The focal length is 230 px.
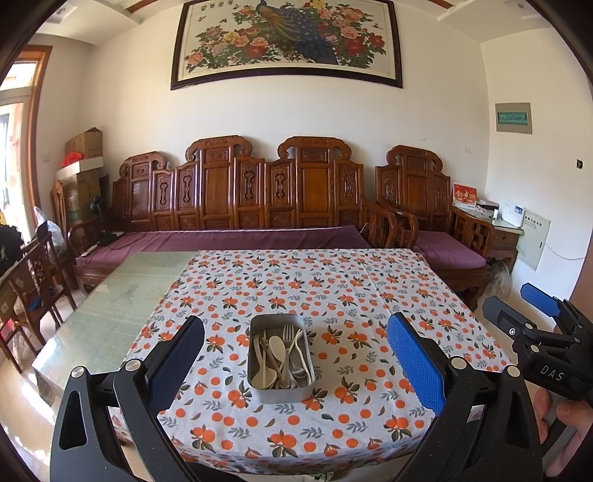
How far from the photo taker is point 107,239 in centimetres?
134.7

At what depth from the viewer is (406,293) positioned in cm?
68.5

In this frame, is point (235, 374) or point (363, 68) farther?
point (363, 68)

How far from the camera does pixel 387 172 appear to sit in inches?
60.48

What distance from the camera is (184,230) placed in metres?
1.563

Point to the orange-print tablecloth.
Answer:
[334, 281]

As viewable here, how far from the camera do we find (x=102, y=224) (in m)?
1.368

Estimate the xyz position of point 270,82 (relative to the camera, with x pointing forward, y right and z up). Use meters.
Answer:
(1.314, -0.191, 1.234)

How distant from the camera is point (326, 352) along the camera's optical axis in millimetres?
483

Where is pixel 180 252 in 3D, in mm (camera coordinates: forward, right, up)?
(952, -530, -1)

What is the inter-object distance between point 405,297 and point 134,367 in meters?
0.741

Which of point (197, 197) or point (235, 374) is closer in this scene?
point (235, 374)

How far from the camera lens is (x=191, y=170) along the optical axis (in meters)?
1.506

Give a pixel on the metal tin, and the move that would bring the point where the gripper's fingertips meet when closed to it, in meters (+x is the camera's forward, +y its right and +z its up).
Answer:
[281, 389], offset (0.209, -0.024, -0.201)

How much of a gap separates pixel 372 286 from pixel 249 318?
41.2 centimetres

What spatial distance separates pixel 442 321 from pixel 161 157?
6.523ft

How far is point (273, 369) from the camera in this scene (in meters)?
0.427

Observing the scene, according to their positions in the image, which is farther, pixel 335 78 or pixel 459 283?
pixel 335 78

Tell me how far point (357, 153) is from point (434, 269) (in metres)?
0.990
